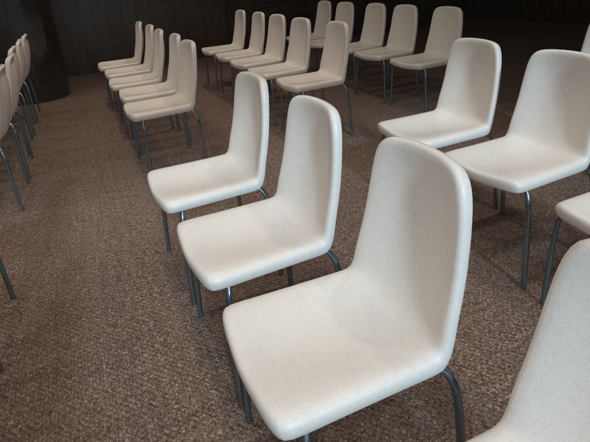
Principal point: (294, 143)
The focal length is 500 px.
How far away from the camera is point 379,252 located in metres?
1.43

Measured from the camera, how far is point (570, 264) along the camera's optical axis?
84cm

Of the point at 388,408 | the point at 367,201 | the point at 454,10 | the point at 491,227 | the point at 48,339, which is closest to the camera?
the point at 367,201

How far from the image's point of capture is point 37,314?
86.6 inches

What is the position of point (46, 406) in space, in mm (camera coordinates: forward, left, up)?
(1711, 840, -894)

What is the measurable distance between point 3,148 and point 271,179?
2743 mm

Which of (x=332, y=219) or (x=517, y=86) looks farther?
(x=517, y=86)

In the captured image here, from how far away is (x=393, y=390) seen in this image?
3.64 feet

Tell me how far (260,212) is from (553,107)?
4.73 ft

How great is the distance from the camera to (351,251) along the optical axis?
2.48m

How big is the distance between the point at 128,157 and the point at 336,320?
310 centimetres

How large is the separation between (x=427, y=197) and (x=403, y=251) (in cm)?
19

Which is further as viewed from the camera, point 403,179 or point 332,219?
point 332,219

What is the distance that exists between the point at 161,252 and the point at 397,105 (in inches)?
118

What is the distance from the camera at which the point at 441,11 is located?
182 inches

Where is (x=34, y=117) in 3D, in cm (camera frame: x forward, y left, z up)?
(528, 272, 27)

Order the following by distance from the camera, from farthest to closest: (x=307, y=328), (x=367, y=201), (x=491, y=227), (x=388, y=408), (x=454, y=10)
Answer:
(x=454, y=10) > (x=491, y=227) > (x=388, y=408) > (x=367, y=201) > (x=307, y=328)

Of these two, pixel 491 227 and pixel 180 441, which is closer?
pixel 180 441

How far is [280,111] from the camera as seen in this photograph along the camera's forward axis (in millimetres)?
5000

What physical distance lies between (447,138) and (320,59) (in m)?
5.23

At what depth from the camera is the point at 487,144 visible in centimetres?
240

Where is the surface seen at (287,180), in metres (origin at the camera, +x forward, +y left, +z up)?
(1.97, 0.03, -0.15)

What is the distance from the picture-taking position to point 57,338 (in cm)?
204
